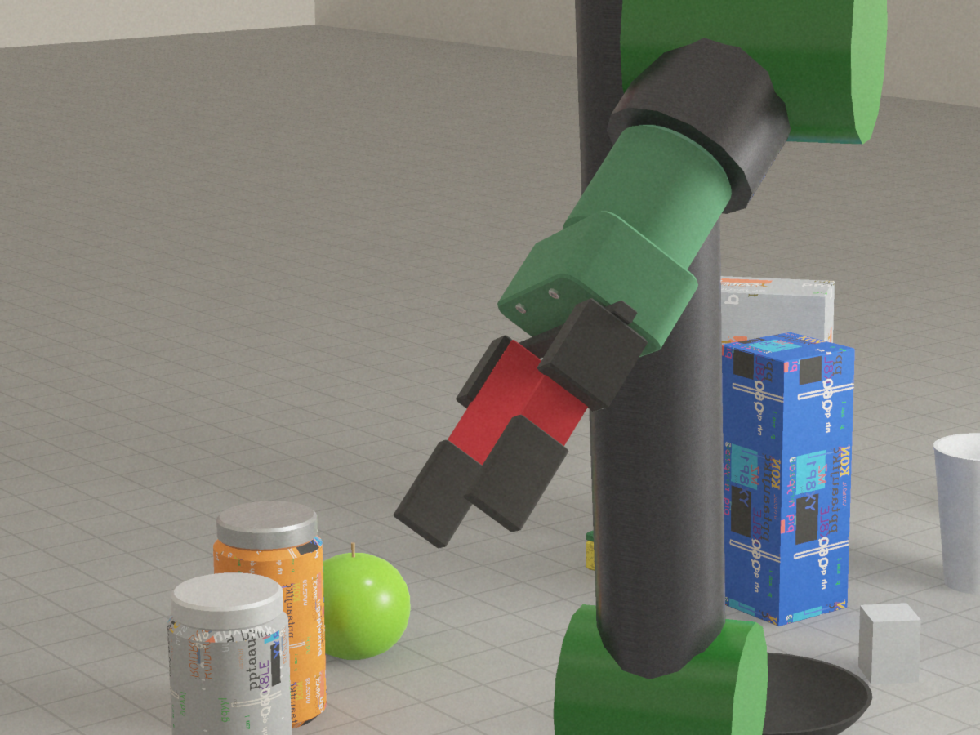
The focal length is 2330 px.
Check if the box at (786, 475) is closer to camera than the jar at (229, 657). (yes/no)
no
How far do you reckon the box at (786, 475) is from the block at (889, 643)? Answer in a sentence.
They're about 0.15 meters apart.
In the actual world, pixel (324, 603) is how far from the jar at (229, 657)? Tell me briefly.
Approximately 0.25 meters.
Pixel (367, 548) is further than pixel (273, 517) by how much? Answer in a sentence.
Pixel (367, 548) is 0.38 meters farther back.
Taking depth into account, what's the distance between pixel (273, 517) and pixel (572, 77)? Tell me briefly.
~3.69 meters
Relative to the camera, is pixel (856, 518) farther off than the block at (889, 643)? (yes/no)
yes
